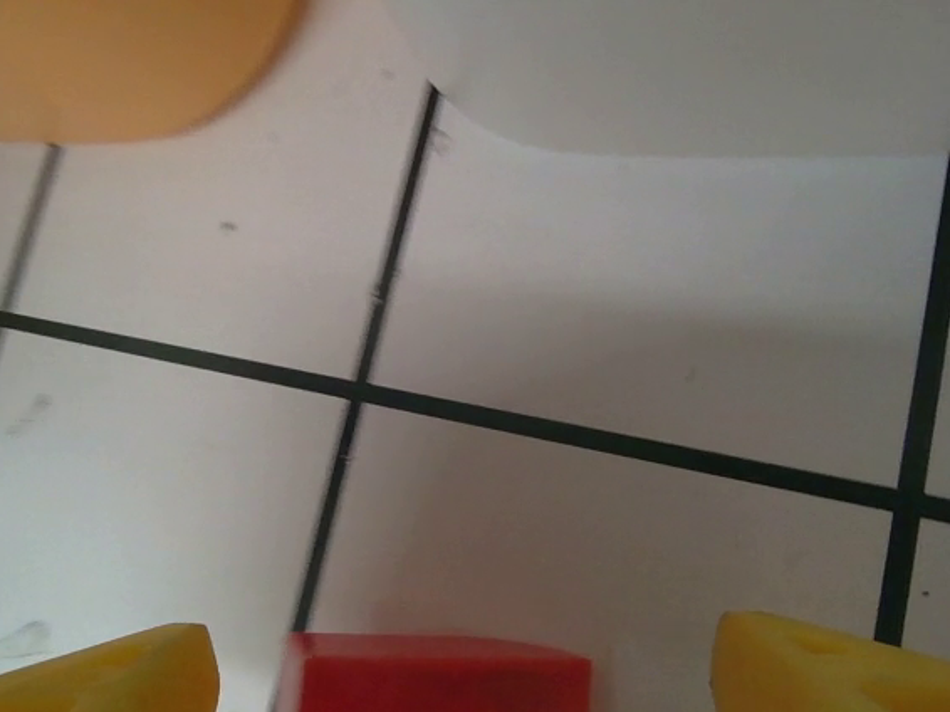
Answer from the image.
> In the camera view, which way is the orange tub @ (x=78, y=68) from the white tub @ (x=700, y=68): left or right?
left
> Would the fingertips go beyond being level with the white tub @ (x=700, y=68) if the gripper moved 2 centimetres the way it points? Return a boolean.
false
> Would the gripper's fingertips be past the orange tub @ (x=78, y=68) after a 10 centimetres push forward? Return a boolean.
true
